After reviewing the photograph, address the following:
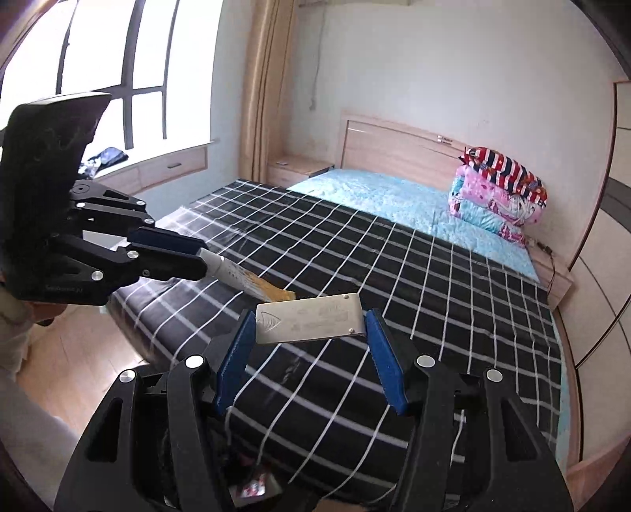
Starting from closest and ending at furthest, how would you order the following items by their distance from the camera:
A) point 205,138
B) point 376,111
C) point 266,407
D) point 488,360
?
point 266,407, point 488,360, point 205,138, point 376,111

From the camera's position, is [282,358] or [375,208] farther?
[375,208]

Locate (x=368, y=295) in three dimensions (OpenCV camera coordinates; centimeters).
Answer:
(8.0, 5.8, 35.5)

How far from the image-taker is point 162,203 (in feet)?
4.59

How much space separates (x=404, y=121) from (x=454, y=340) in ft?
6.22

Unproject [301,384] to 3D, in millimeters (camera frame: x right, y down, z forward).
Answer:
(-15, 137, 236)

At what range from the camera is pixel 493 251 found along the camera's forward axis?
109.0cm

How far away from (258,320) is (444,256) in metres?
0.45

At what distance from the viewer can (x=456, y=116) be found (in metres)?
1.40

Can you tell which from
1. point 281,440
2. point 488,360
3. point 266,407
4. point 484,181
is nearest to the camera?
point 281,440

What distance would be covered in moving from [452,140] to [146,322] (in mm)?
2051

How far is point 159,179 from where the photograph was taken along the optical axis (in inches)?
51.87

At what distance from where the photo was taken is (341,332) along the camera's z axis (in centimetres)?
11.5

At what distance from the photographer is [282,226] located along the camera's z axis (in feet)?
1.62

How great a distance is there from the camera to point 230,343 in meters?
0.09

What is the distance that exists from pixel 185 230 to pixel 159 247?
0.36m

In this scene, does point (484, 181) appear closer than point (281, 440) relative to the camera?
No

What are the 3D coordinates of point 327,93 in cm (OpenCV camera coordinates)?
(10.9, -149.0, 184.3)

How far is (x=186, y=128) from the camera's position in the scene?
163.2cm

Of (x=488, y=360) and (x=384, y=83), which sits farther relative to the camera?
(x=384, y=83)

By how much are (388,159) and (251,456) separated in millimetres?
2086

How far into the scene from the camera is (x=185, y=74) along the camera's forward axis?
54.15 inches

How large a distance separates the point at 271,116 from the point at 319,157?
625 mm
